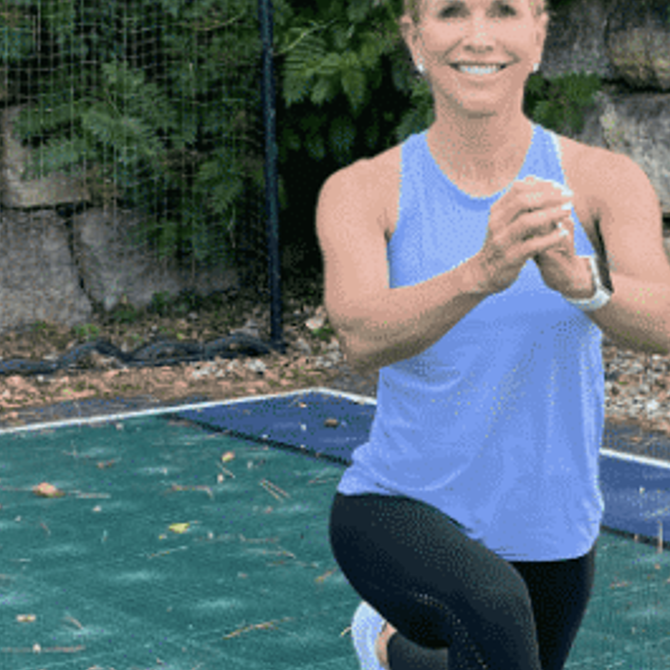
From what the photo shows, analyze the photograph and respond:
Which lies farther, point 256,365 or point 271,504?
point 256,365

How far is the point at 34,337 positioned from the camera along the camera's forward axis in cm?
963

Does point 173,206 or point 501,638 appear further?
point 173,206

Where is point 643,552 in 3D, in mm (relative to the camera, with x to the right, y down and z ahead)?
(986, 694, 5722)

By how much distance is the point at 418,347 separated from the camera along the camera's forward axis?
9.63 feet

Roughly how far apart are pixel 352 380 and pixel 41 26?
2.47 metres

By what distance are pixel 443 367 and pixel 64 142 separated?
22.0 ft

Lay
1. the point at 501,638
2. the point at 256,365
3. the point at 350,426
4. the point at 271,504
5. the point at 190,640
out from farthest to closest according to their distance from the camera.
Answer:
the point at 256,365
the point at 350,426
the point at 271,504
the point at 190,640
the point at 501,638

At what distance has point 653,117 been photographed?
8729mm

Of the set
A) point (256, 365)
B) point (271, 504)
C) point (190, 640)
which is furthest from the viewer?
point (256, 365)

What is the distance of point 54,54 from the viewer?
961 centimetres

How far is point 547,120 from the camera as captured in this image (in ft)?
29.8

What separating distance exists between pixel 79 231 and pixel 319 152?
134 cm

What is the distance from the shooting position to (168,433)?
777 cm

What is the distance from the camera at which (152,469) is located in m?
7.09

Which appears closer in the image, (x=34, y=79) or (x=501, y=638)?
(x=501, y=638)

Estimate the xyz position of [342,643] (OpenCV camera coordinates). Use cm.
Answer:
(2, 84, 489)

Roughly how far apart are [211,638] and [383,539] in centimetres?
200

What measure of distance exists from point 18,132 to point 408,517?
687cm

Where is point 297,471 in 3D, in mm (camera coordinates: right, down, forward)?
(-146, 525, 6981)

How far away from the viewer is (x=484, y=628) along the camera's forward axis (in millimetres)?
2863

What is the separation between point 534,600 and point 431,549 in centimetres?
30
